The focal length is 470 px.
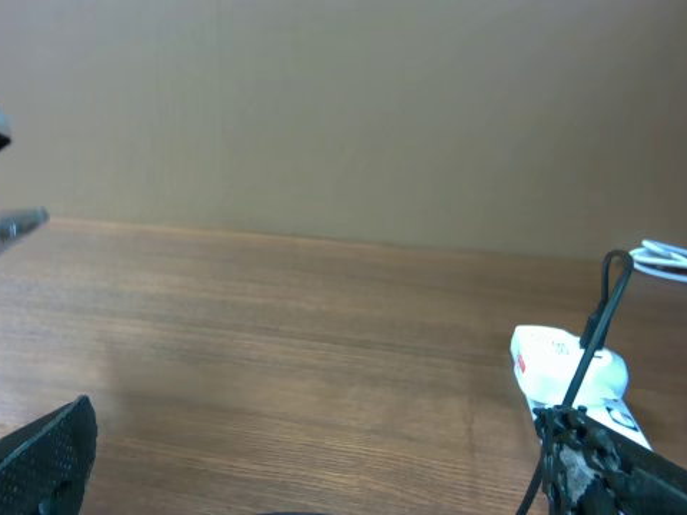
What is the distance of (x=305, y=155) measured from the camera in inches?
23.80

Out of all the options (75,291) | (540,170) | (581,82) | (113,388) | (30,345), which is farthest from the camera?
(540,170)

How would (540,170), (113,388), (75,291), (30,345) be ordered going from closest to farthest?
(113,388) → (30,345) → (75,291) → (540,170)

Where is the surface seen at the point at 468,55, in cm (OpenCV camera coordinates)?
(14.4, -23.3, 53.9)

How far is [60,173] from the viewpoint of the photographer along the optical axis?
64.3cm

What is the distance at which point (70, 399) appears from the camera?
34.2 centimetres

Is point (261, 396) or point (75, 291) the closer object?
point (261, 396)

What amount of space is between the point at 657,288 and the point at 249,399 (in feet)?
1.645

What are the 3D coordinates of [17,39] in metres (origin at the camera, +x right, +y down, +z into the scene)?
(-0.416, -0.279, 0.567)

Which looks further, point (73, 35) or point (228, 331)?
point (73, 35)

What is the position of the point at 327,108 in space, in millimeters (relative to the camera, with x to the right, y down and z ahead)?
(-21, -186, 576)

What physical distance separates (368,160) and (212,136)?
0.680 ft

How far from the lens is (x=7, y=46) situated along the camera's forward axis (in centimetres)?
57.2

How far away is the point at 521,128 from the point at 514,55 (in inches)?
3.32

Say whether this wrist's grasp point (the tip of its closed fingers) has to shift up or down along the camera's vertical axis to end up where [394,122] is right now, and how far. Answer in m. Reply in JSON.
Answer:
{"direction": "up", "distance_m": 0.202}

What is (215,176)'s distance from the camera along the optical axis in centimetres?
62.7

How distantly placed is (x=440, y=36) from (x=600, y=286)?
349 mm

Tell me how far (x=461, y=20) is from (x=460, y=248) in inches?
11.06

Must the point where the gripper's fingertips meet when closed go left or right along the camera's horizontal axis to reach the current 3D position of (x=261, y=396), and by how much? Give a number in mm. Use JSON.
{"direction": "left", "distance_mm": 60}

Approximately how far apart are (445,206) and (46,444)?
0.585 metres

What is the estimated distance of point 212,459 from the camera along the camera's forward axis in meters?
0.305

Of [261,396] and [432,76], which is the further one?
[432,76]

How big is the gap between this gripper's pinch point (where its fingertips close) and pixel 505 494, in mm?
258

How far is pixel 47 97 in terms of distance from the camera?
0.597 metres

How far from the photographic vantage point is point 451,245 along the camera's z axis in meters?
0.645

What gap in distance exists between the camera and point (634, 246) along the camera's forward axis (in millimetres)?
628

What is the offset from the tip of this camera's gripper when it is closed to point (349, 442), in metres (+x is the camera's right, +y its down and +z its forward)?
(0.009, 0.096, 0.232)
